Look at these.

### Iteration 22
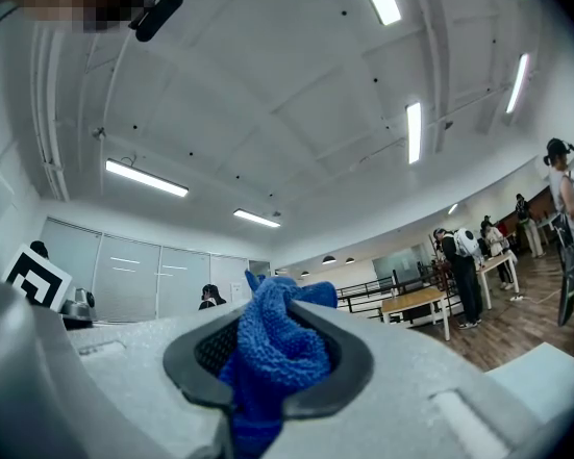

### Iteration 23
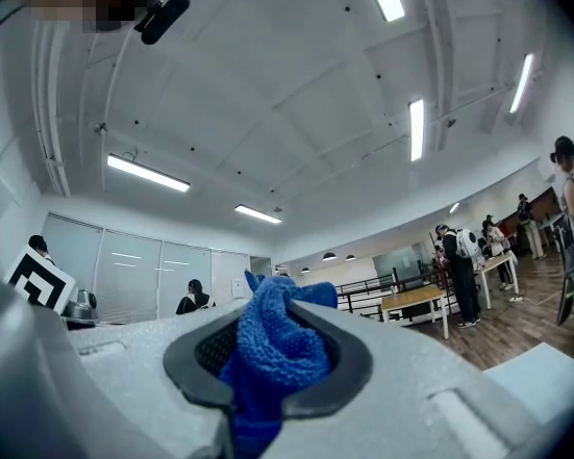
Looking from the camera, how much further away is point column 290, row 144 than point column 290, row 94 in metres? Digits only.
0.87

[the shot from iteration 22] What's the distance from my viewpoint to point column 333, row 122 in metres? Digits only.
2.28

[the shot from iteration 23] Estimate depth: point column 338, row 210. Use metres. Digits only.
4.07

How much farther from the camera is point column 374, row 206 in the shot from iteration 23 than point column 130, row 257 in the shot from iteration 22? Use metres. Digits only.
1.60

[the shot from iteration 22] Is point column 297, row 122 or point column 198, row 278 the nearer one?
point column 297, row 122

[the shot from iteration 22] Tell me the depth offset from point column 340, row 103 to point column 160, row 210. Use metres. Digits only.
0.64

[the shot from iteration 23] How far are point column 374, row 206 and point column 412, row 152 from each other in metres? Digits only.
1.72

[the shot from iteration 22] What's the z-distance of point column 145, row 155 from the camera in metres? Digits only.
1.90

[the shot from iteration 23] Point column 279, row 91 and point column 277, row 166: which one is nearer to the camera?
point column 279, row 91

